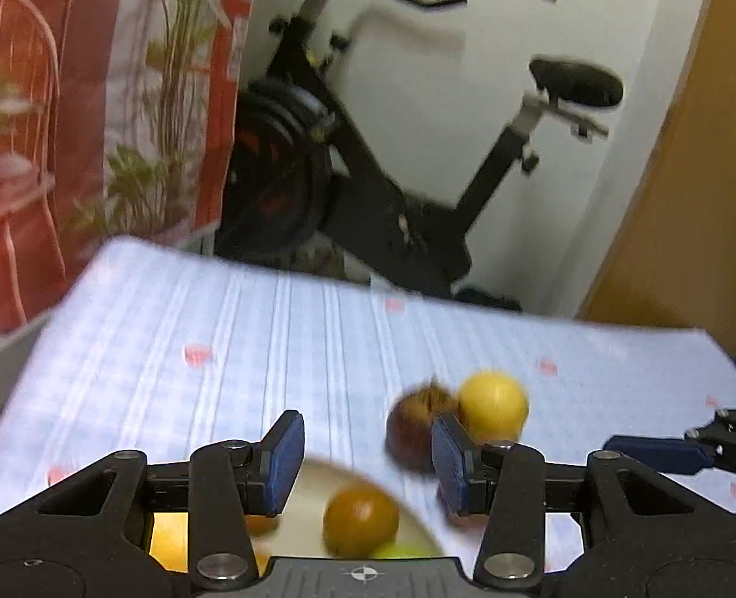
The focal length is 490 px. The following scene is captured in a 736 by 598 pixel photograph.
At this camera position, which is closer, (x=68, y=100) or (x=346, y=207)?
(x=68, y=100)

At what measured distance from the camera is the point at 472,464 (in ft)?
0.340

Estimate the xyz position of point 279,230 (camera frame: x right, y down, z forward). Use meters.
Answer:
(-0.241, -0.188, 1.304)

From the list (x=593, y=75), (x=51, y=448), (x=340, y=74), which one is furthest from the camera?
(x=340, y=74)

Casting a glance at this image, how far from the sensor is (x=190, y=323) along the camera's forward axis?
402mm

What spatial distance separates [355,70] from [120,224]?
84.0cm

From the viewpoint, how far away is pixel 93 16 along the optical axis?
0.614 metres

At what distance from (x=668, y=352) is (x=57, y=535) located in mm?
675

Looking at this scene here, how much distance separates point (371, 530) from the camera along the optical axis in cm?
23.1

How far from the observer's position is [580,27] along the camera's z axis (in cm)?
107.3

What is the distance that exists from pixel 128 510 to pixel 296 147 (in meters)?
1.179

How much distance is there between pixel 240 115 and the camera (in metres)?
1.192

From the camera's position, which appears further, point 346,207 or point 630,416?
point 346,207

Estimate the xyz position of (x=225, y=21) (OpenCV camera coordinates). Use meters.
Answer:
(-0.315, -0.612, 0.910)

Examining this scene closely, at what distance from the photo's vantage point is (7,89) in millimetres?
532

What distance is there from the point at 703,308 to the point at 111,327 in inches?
33.42

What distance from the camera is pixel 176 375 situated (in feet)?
1.129

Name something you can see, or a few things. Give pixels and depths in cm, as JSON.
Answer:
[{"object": "round cream plate", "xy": [414, 525], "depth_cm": 25.4}]
